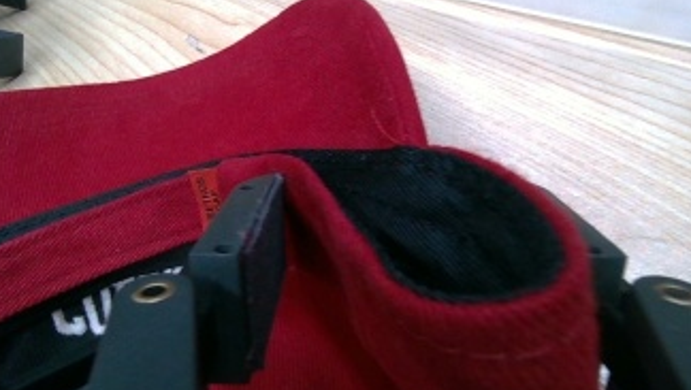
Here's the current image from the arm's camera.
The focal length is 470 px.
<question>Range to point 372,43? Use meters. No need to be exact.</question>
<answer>0.16 m</answer>
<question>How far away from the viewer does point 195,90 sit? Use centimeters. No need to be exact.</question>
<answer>19 cm</answer>
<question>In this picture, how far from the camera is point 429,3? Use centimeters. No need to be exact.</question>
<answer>20 cm</answer>
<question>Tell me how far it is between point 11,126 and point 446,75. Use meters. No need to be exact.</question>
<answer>0.17 m</answer>
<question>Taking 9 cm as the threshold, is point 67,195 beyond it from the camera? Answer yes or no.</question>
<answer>yes</answer>
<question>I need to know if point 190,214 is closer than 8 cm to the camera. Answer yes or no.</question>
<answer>no</answer>
